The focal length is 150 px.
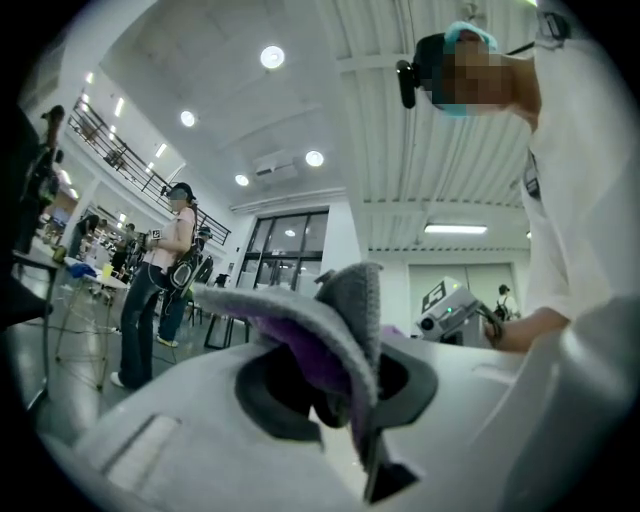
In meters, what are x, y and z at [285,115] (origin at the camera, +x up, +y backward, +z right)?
(3.977, -3.378, -1.228)

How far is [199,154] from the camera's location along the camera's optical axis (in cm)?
412.3

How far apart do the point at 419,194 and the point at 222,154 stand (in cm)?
669.9

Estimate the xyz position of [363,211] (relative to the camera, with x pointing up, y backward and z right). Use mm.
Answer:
(716, -2500, 604)

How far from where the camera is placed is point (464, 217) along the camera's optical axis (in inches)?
85.20

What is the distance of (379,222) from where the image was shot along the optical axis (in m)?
3.037

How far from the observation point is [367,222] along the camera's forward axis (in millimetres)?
3074

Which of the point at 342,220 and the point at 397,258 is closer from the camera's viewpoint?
the point at 397,258

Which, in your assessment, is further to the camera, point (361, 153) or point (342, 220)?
point (342, 220)

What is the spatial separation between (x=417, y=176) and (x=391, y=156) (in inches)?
20.53

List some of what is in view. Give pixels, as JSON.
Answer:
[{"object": "purple cloth", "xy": [305, 351]}]

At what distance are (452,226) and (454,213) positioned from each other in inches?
10.22

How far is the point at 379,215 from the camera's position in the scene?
2.619 m

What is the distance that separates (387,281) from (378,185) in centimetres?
261.2

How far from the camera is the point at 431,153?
4.889 feet

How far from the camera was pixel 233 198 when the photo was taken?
6.324 metres

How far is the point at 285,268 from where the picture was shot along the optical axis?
513.8 centimetres

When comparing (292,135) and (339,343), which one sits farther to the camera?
(292,135)
